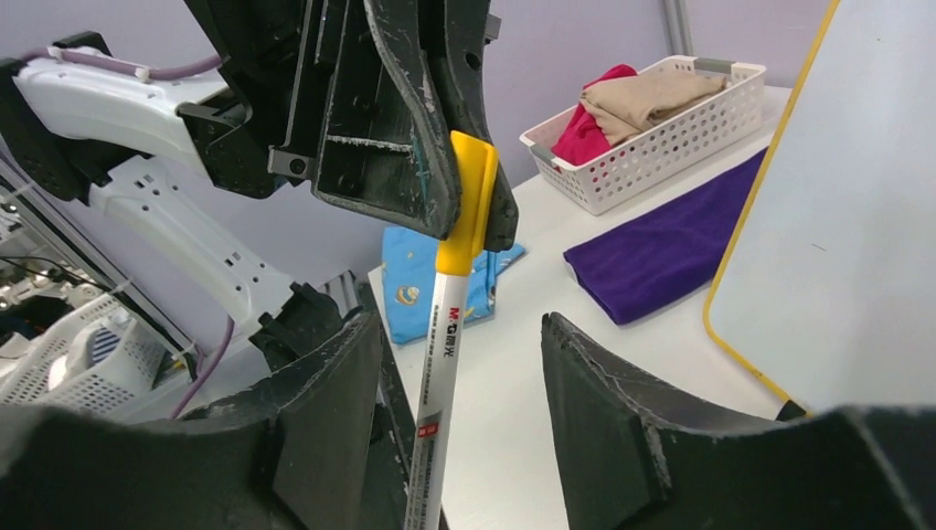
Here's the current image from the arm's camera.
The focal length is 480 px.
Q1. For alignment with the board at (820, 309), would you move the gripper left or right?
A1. I'm going with right.

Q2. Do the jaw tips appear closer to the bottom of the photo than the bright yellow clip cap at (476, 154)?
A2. Yes.

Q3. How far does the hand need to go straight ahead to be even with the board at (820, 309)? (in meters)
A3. 0.095m in the pointing direction.

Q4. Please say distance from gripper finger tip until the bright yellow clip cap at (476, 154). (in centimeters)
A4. Roughly 5.1cm.

